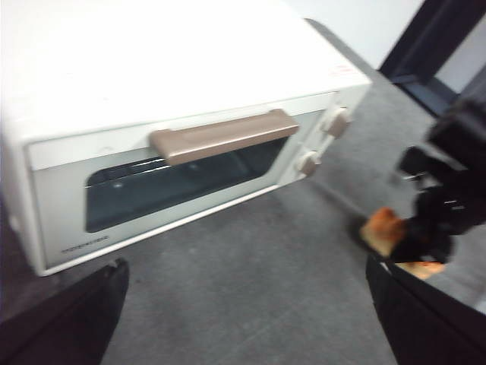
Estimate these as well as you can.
Where should a highlight box go to cover the white strip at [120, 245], left or right?

left

Turn the image upside down: which of the white strip or the handle would now appear higher?

the white strip

Dragging both straight at the camera, does the handle reach it before the white strip?

yes

In pixel coordinates with the origin at the top-left and y increasing downward, which has the larger y value: the handle or the white strip?

the white strip

If each half of the frame held a separate inventory, which half's inventory, right or left, would contain the white strip?

left

Which direction, left or right, do you sweep the handle to get it closer to the gripper, as the camera sees it?

right

